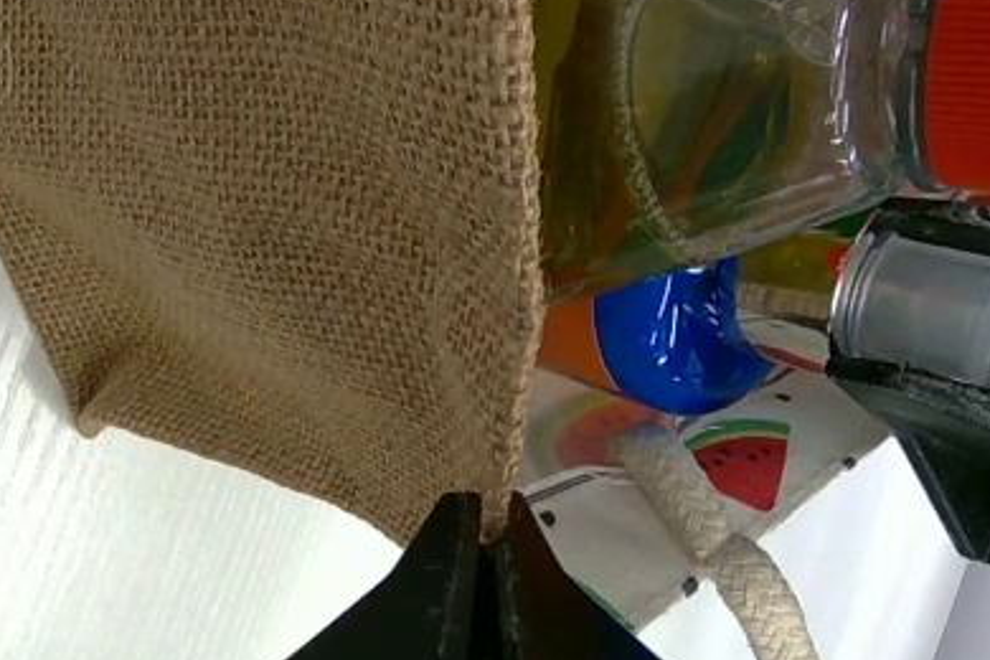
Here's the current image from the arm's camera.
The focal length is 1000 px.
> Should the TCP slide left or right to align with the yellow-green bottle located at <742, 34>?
In this image, the yellow-green bottle located at <742, 34> sits on the gripper's right.
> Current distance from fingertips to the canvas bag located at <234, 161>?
The separation between the fingertips and the canvas bag located at <234, 161> measures 6.2 centimetres.
